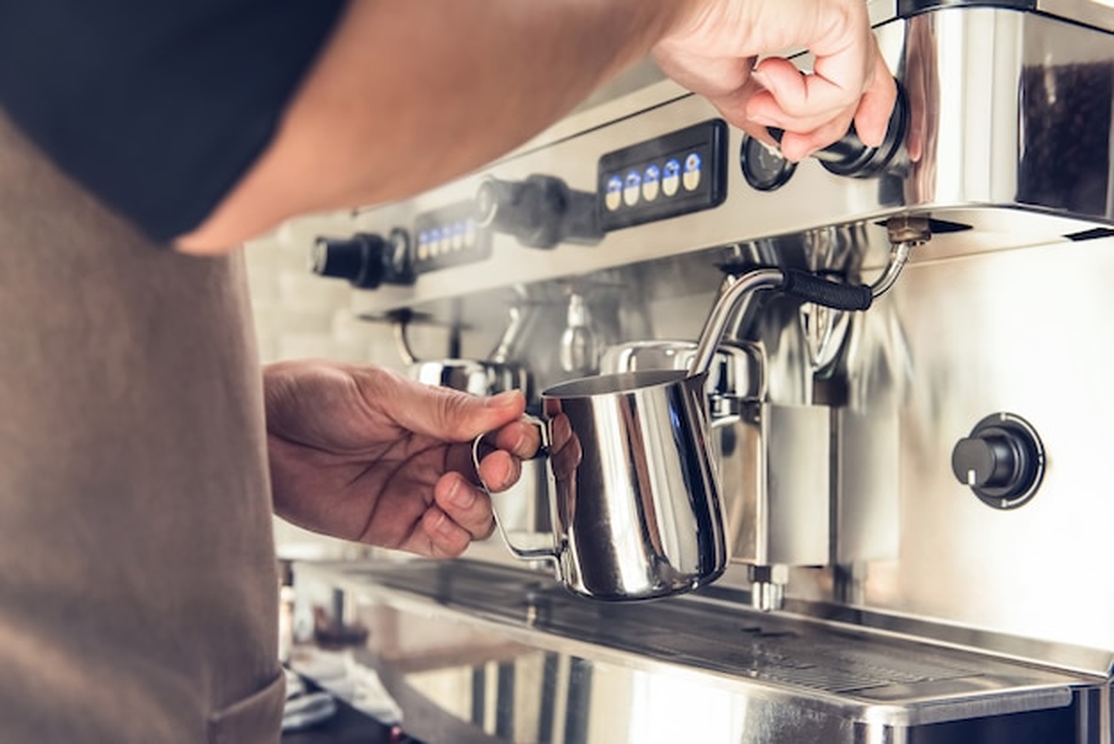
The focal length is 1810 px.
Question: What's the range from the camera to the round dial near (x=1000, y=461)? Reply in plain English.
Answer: Roughly 928 mm from the viewpoint.

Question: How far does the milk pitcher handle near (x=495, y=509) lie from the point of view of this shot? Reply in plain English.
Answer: Close to 874 mm.

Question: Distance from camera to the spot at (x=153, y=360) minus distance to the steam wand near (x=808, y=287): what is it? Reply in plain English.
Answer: About -129 mm.

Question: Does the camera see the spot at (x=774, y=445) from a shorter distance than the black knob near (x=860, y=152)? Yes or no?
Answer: no

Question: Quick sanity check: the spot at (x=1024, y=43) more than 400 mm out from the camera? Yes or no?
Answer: yes

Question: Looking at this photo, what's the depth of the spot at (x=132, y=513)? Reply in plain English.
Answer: Around 706 mm.

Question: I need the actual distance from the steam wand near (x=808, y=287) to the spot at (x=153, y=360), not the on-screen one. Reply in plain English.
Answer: ~306 mm

